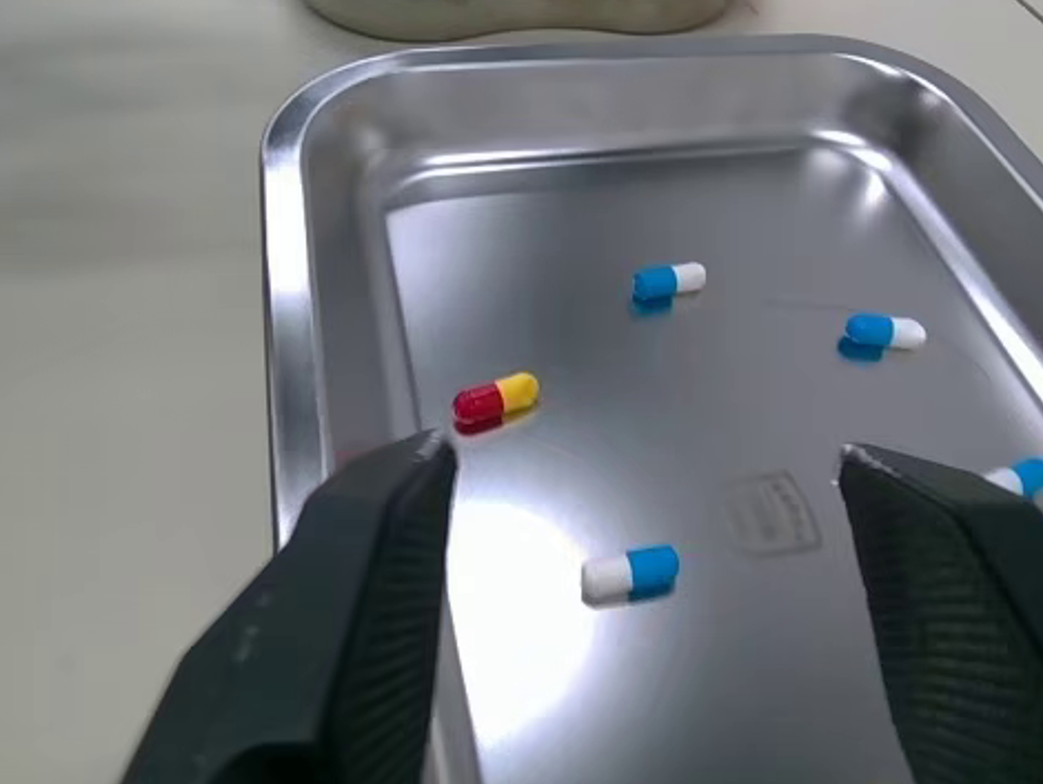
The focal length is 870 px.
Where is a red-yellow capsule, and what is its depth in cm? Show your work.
Location: (495, 400)
Opposite edges: (456, 413), (538, 386)
Span in pixels = √((538 - 456)² + (413 - 386)²) = 86 px
Physical span ≈ 2.0 cm
Distance from the camera = focal length × physical span / span in pixels = 870 × 2.0 / 86 = 20.2 cm
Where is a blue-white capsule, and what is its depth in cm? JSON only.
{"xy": [631, 576], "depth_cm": 17.0}
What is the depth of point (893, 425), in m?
0.21
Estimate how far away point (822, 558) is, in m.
0.18
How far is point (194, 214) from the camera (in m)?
0.23
